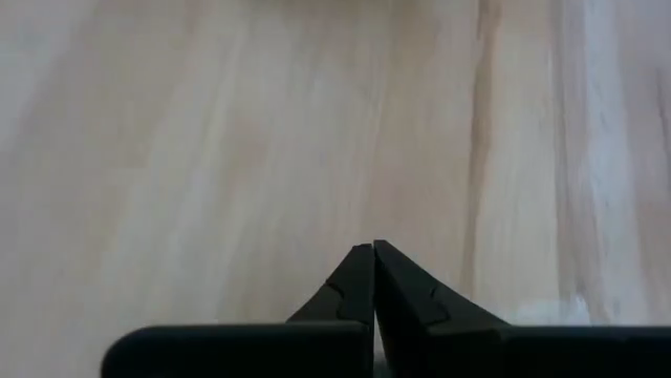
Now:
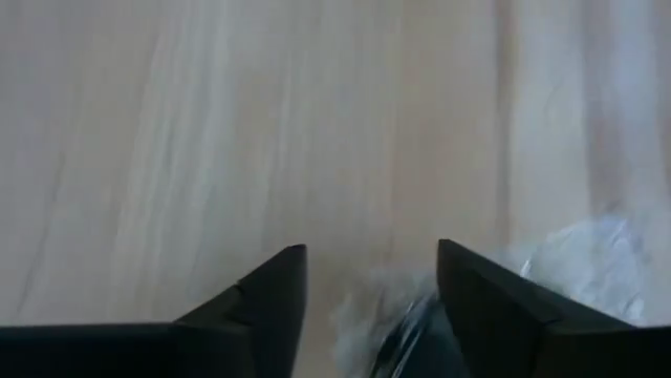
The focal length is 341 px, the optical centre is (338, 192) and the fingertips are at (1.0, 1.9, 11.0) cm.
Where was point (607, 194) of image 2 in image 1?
[577, 276]
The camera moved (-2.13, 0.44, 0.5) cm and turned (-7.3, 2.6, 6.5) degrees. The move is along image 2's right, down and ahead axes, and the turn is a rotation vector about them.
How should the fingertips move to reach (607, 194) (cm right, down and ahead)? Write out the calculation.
In image 1: (577, 276)
Lens distortion: small
With the camera's turn undone = (577, 276) rotated by (7.3, -2.6, -6.5) degrees = (556, 204)
Parallax in x = 556 - 607 = -51 px
Pixels from centre = 556 - 338 = 218 px
Depth = (focal length · move right - pixels from centre · move ahead) / parallax = (341 · (-2.13) - 218 · 0.5) / (-51) = (-726.33 - 109) / (-51) = -835.33 / (-51) = 16.4 cm
Right of the camera ≈ 13.1 cm
Down from the camera ≈ 0.1 cm
From the fingertips = (right, down, depth) - fingertips = (13.1, 0.1, 16.4) - (1.0, 1.9, 11.0) = (12.1, -1.8, 5.4) cm
Between the fingers? no
